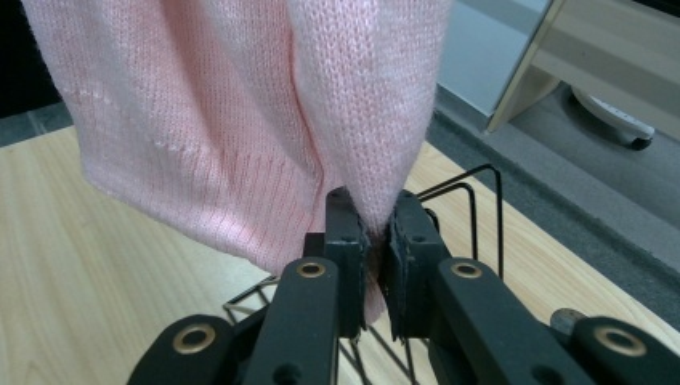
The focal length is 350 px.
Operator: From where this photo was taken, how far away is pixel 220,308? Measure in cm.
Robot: About 31.4 cm from the camera.
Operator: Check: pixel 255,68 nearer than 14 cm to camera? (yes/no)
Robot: Yes
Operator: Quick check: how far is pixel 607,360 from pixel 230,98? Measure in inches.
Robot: roughly 4.8 in
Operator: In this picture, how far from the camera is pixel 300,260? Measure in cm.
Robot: Approximately 7.3 cm.
